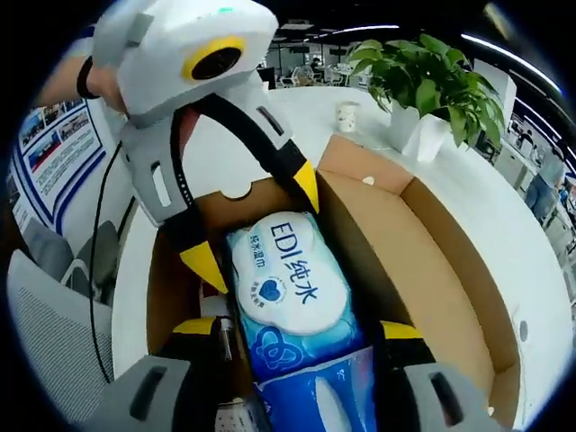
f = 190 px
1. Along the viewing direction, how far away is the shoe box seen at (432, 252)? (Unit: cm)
16.3 cm
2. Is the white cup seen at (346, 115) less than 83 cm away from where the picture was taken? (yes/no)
yes
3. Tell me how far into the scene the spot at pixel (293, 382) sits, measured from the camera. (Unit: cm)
9.1 cm
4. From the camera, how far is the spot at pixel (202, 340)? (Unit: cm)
7.0 cm
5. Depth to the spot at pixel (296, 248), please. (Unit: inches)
5.7 in
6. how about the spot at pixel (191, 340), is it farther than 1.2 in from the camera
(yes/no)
yes
